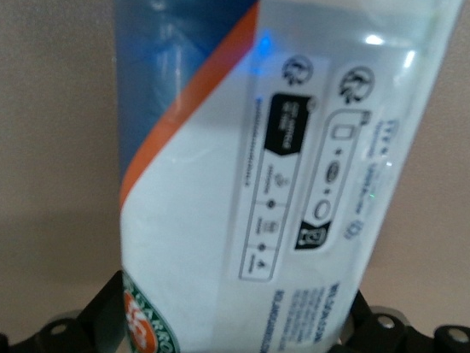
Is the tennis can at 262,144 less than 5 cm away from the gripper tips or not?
No.

